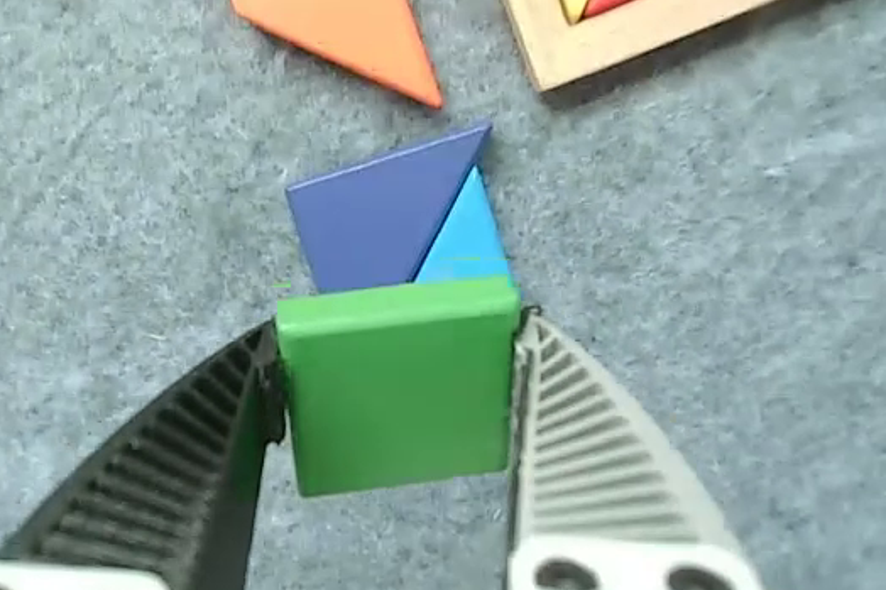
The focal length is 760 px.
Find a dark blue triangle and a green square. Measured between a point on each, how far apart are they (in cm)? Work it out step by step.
Dark blue triangle: at (369, 217), depth ~ 16.7 cm
Green square: at (399, 372), depth ~ 12.3 cm
Offset in the image plane ~ 2.6 cm
Depth offset = 16.7 - 12.3 = 4.4 cm
Straight-line distance = sqrt(offset in the image plane**2 + depth offset**2) = sqrt(2.6**2 + 4.4**2) = 5.1 cm
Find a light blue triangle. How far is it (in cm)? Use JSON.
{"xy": [467, 251], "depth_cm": 16.6}
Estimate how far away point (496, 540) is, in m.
0.182
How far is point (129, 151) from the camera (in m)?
0.182
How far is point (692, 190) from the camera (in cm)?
16.7
